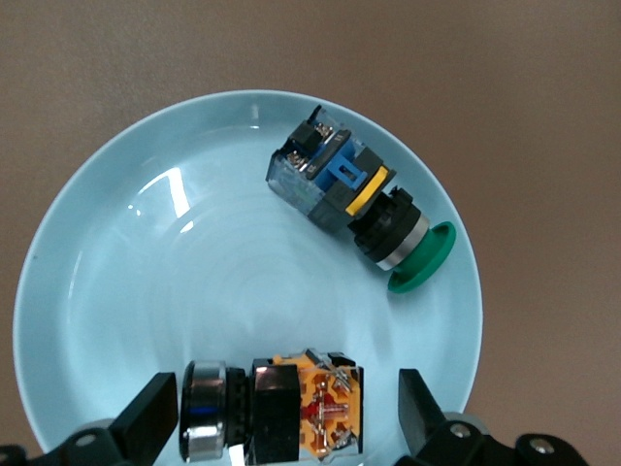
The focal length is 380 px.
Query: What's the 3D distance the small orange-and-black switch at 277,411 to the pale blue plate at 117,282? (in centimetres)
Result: That's roughly 8.5 centimetres.
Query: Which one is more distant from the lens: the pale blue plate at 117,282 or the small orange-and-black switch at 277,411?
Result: The pale blue plate is deeper.
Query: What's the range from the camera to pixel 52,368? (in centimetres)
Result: 14.2 centimetres.
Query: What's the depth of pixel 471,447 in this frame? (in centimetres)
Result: It's about 9.8 centimetres away.
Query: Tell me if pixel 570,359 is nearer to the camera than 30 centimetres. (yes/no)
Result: yes
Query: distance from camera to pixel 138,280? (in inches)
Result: About 6.3 inches.
